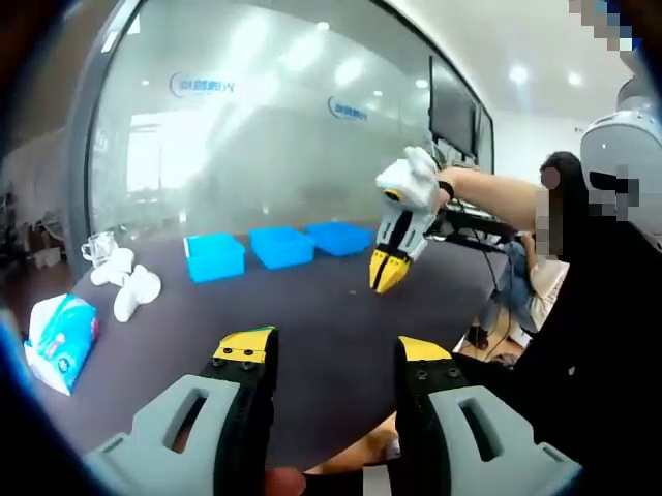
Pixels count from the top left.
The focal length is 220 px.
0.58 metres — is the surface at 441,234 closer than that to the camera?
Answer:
Nope.
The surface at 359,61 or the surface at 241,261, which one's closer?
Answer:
The surface at 241,261.
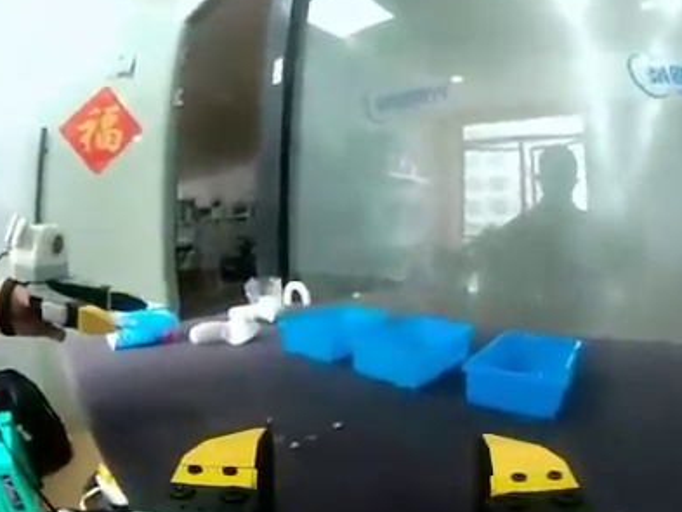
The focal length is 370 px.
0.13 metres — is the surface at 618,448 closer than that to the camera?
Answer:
Nope.
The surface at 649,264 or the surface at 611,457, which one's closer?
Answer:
The surface at 611,457.
